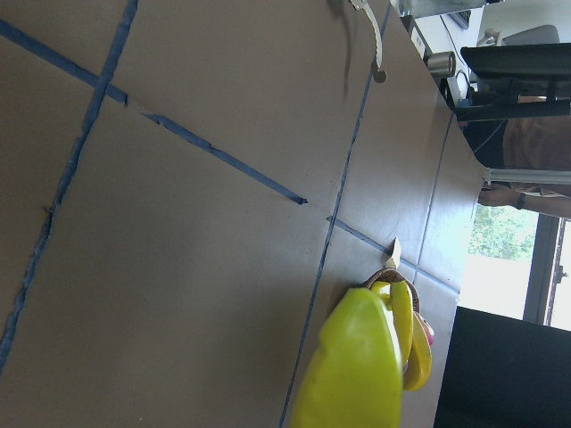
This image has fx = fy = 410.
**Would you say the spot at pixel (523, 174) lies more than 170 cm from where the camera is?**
Nope.

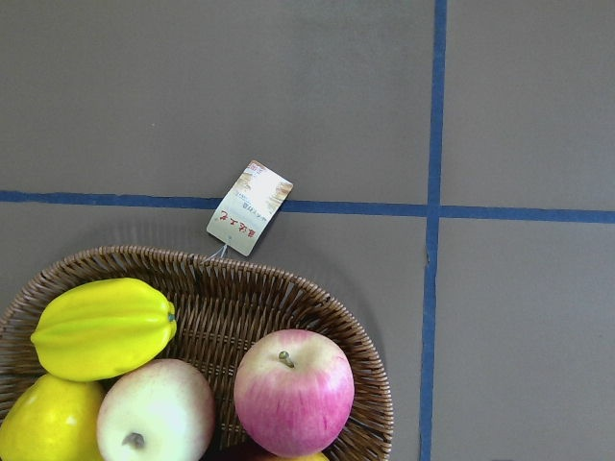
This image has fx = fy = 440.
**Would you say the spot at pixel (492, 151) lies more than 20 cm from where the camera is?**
Yep.

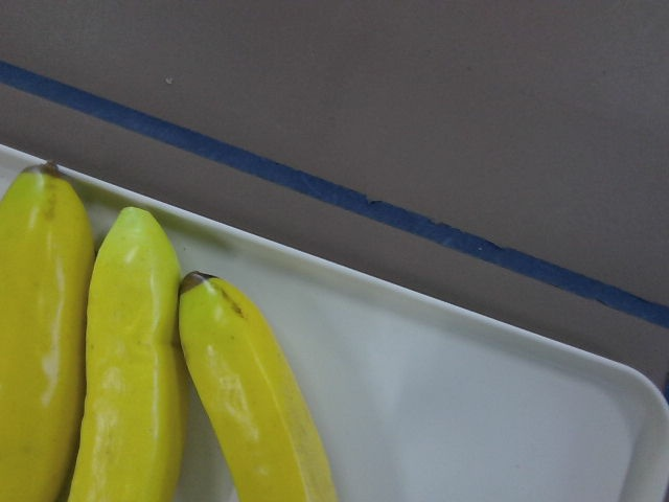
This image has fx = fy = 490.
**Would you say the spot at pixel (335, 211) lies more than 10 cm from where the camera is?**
Yep.

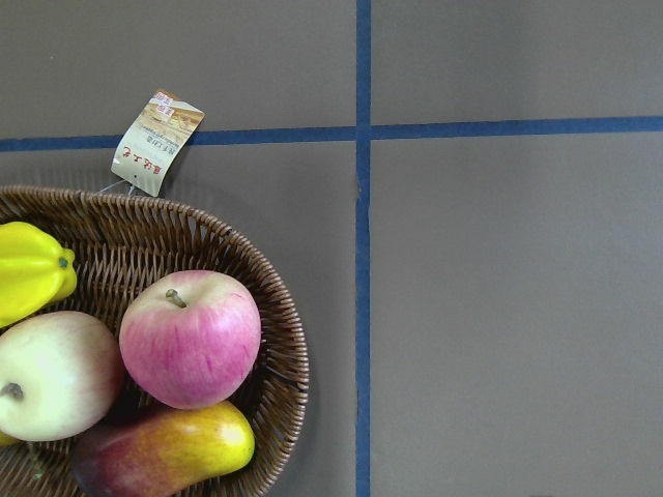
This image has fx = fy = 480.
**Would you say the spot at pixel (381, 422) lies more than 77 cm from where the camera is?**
Nope.

